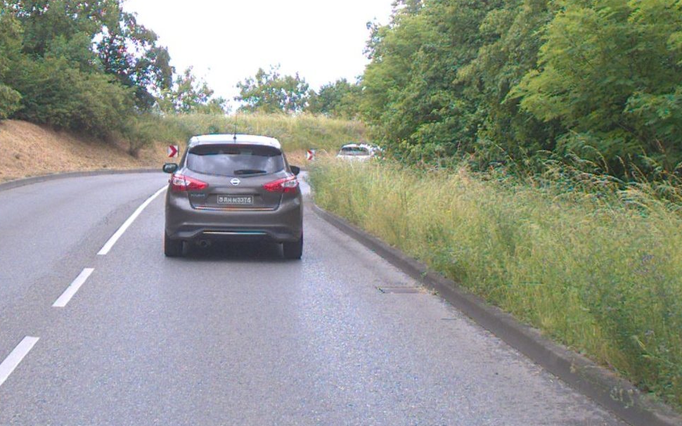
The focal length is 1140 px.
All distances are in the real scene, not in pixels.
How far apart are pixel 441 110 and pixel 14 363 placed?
16115mm

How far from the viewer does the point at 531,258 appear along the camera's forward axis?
983 centimetres

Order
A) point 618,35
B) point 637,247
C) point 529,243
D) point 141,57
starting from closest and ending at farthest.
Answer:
1. point 637,247
2. point 529,243
3. point 618,35
4. point 141,57

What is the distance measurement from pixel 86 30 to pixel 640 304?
47.6 m

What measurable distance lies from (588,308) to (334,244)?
29.5ft

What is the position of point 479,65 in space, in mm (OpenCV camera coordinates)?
(2348, -2407, 19607)

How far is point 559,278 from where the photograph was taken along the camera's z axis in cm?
871

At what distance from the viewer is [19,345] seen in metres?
8.21

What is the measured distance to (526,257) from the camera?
9609mm

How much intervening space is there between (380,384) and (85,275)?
5826mm

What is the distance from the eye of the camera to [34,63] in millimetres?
49400

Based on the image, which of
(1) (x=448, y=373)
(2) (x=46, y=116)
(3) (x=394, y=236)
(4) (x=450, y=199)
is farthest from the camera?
(2) (x=46, y=116)

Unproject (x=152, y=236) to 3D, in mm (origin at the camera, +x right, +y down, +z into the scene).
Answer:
(-2853, 342, 17038)

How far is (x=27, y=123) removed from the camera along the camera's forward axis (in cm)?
4523

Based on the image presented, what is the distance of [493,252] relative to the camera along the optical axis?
10.5 meters

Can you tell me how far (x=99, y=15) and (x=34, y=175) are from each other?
23038 millimetres

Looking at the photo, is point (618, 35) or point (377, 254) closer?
point (618, 35)

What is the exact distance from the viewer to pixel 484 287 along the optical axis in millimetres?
10414

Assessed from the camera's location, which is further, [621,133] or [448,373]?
[621,133]

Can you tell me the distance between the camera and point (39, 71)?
45.9m

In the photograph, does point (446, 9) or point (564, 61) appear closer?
point (564, 61)

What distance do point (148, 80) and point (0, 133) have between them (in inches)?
950

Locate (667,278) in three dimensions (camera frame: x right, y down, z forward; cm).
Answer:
(178, 33, 649)
